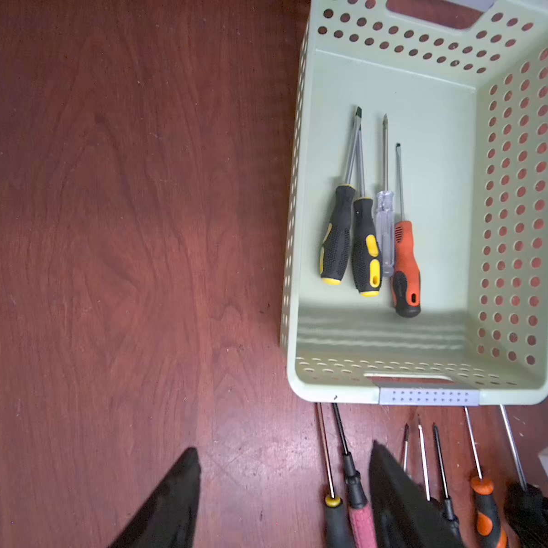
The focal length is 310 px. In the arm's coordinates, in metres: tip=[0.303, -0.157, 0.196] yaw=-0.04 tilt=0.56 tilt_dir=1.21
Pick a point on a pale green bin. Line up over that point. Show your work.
Pale green bin: at (514, 213)
Spot straight below the gripper: (249, 351)
Offset right in the image ≈ 0.236 m
Offset up in the image ≈ 0.118 m
Image right, in the arm's axes = (cos(yaw), sin(yaw)) = (cos(-0.04), sin(-0.04)) = (0.999, -0.040)
Image up, in the arm's axes = (-sin(yaw), cos(yaw)) = (0.040, 0.999)
Move = offset right × image right + offset up × image up = 0.236 × (0.999, -0.040) + 0.118 × (0.040, 0.999) = (0.240, 0.108) m
Goal = tip + move = (0.303, -0.157) + (0.240, 0.108) = (0.543, -0.049) m
Length of the move = √(0.240² + 0.108²) = 0.263 m
Lined up already (within 0.02 m)? 0.263 ≥ 0.02, so no
